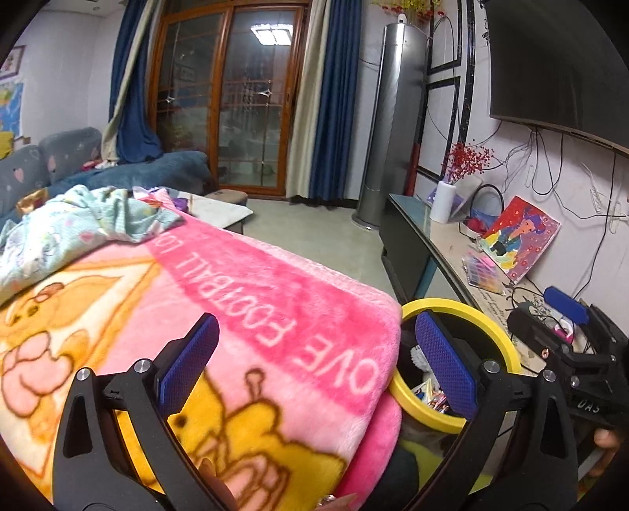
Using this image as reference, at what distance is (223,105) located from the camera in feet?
6.779

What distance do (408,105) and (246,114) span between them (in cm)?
157.2

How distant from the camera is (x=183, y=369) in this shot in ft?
0.231

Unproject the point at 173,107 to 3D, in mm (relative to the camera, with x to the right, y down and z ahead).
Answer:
(-1541, -1568, 1982)

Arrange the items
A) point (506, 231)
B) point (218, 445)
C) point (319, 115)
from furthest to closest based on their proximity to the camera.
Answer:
point (319, 115)
point (506, 231)
point (218, 445)

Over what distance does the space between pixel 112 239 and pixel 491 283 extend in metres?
1.001

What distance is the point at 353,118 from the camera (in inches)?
75.27

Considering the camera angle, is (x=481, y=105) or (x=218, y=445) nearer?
(x=218, y=445)

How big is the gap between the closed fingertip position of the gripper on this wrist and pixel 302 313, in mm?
180

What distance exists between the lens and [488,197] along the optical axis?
0.957 metres

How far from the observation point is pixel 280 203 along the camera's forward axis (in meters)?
2.293

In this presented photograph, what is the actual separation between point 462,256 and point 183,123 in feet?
9.024

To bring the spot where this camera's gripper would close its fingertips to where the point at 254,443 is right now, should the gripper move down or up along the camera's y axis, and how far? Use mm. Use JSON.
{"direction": "down", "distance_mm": 128}

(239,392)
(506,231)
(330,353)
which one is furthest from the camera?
(506,231)

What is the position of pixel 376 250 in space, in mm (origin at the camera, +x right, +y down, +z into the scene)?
(446, -3, 1691)

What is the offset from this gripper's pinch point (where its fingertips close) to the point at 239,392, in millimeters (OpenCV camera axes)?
(-72, 101, 65)

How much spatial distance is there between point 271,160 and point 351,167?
83.7 centimetres

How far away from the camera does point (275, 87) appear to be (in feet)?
6.573

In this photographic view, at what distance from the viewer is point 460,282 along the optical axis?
0.647 m

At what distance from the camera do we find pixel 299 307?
12.34 inches

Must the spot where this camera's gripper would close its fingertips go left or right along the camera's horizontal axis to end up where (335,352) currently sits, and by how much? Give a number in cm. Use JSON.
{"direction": "right", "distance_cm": 2.3}

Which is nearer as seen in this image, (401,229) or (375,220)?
(401,229)

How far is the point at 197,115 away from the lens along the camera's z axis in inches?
80.95

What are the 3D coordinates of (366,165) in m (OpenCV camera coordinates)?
(0.424, -0.693, 1.866)

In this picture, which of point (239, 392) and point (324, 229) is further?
point (324, 229)

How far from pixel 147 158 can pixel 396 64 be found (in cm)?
224.7

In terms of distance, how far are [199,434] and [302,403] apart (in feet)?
0.335
